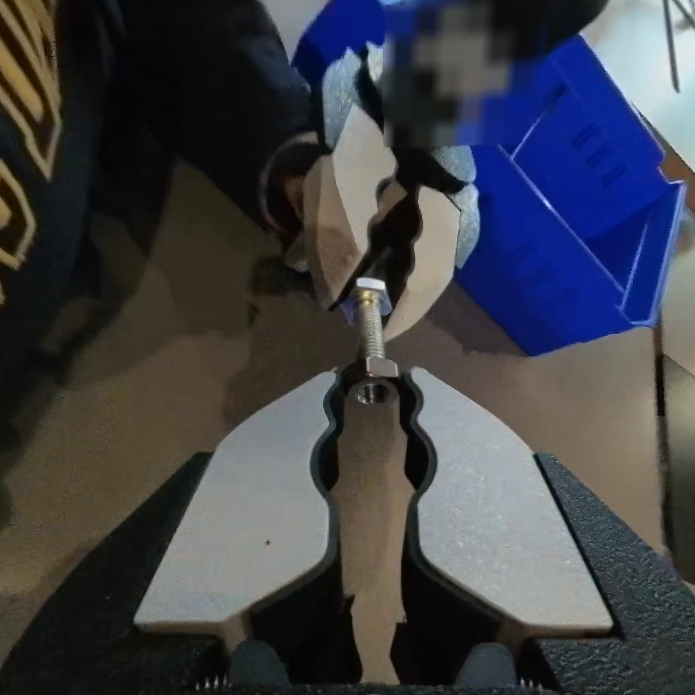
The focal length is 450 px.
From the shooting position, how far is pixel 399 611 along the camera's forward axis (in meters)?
0.250

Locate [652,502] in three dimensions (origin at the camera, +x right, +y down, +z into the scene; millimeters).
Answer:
(304, 158, 410)

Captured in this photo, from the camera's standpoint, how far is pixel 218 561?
0.067 metres

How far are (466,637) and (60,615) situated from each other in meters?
0.058

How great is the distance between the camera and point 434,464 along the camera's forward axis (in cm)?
8.6

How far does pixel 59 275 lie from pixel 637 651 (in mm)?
199

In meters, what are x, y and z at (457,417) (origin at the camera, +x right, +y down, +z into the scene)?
(0.026, 0.018, 0.101)

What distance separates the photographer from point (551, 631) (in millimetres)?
54

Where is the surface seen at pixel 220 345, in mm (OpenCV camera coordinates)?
(-72, 3, 266)

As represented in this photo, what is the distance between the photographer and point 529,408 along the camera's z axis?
0.373 metres

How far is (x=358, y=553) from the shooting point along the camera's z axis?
9.95 inches

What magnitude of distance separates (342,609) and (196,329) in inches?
7.06

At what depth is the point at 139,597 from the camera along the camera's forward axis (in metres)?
0.062

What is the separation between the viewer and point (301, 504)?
0.255ft

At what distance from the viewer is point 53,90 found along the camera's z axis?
15.8 cm
